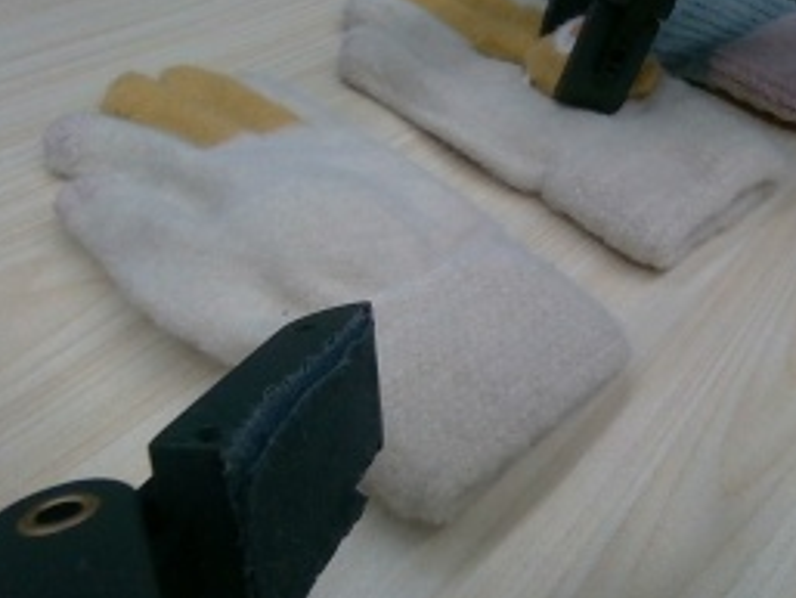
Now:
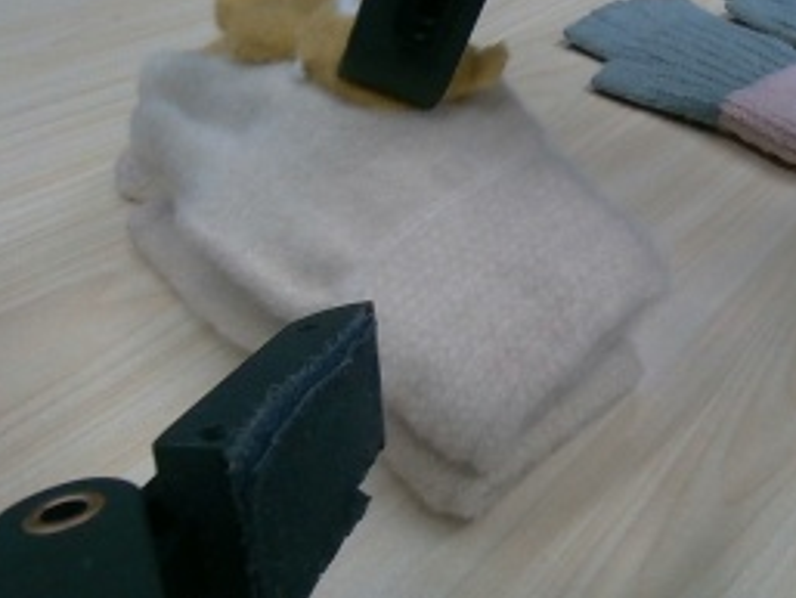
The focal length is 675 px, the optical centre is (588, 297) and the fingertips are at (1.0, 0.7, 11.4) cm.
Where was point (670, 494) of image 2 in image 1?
[664, 486]
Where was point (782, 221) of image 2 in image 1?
[778, 183]
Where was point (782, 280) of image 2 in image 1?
[780, 247]
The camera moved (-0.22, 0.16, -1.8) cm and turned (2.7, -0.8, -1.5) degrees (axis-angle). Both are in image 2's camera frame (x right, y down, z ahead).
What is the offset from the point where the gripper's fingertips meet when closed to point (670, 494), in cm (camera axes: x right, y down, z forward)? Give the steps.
In image 1: (664, 486)
Lens distortion: small
Without the rotation = (664, 486) rotated by (-2.7, 0.8, 1.5) degrees = (669, 523)
Parallax in y = 523 − 494 = 29 px
Pixels from centre = 523 − 297 = 226 px
Depth = (focal length × move down − pixels from centre × move ahead) / parallax = (675 × 0.16 − 226 × (-1.8)) / 29 = (108 − (-406.8)) / 29 = 514.8 / 29 = 17.8 cm
Right of the camera = (x − centre x) × depth / focal length = (670 − 588) × 17.8 / 675 = 2.2 cm
Down from the camera = (y − centre y) × depth / focal length = (494 − 297) × 17.8 / 675 = 5.2 cm
From the fingertips = (right, down, depth) − fingertips = (2.2, 5.2, 17.8) − (1.0, 0.7, 11.4) = (1.2, 4.5, 6.4) cm
Would closing now pinch that exact spot? no
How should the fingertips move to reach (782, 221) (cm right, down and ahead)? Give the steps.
In image 1: (778, 183)
Lens distortion: small
Without the rotation = (778, 183) rotated by (-2.7, 0.8, 1.5) degrees = (789, 220)
Parallax in x = 789 − 782 = 7 px, too small to triangulate
Depth ≈ 26.4 cm
Right of the camera = (x − centre x) × depth / focal length = (782 − 588) × 26.4 / 675 = 7.6 cm
Down from the camera = (y − centre y) × depth / focal length = (221 − 297) × 26.4 / 675 = -3.0 cm
From the fingertips = (right, down, depth) − fingertips = (7.6, -3.0, 26.4) − (1.0, 0.7, 11.4) = (6.6, -3.7, 15.0) cm
Would closing now pinch that exact spot? no
